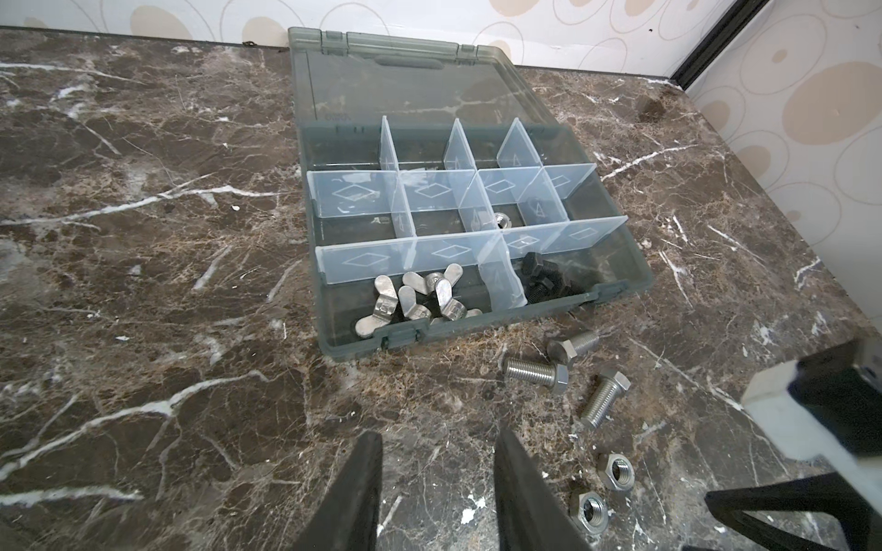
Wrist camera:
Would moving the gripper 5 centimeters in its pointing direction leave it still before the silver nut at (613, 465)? yes
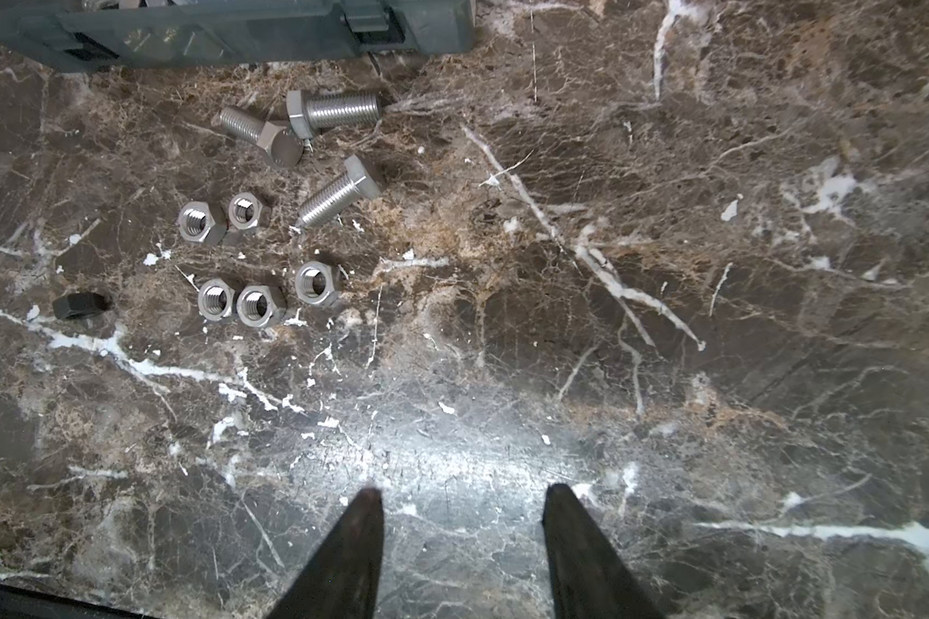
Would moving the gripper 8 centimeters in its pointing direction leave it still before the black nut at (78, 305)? yes
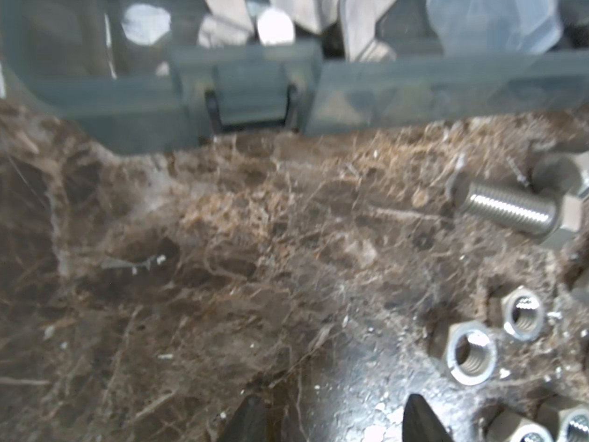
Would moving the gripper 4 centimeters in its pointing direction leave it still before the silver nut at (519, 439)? no
